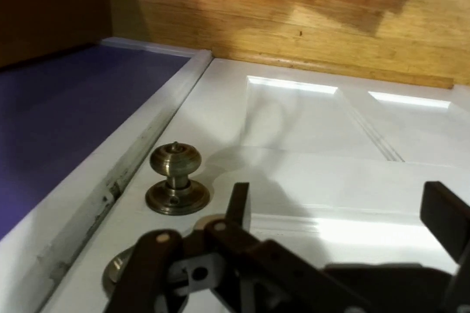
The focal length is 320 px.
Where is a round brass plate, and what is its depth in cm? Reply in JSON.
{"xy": [170, 201], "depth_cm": 33.9}
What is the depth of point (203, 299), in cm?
24.7
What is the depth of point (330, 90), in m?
1.003
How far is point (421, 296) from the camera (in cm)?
8.4
